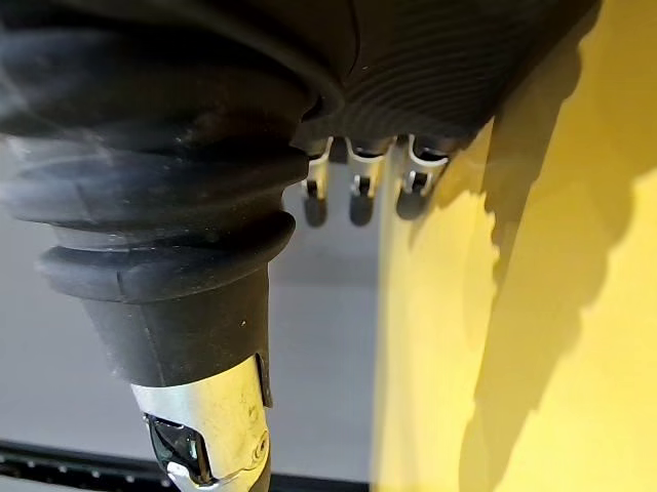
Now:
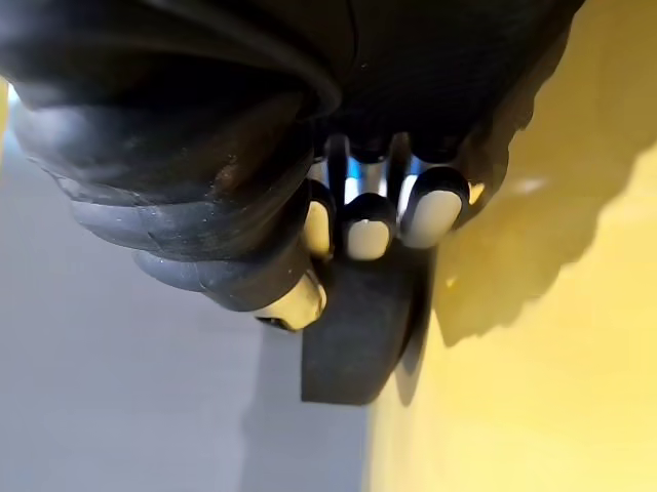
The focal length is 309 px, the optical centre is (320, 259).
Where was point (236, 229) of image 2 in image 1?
on the gripper
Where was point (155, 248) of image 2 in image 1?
on the gripper
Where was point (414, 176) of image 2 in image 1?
moved
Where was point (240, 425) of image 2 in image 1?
hidden
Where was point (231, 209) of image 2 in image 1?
on the gripper
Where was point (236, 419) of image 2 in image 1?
hidden
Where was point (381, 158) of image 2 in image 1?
moved
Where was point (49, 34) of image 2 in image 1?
on the gripper
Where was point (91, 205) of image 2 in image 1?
moved
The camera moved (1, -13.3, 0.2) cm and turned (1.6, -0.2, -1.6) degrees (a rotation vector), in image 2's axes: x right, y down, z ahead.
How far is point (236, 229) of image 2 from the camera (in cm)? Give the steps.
In image 1: it moves with the camera, so can't triangulate
Depth by eye ≈ 7.0 cm
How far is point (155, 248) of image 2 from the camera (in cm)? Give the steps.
In image 1: it moves with the camera, so can't triangulate
Depth by eye ≈ 7.1 cm
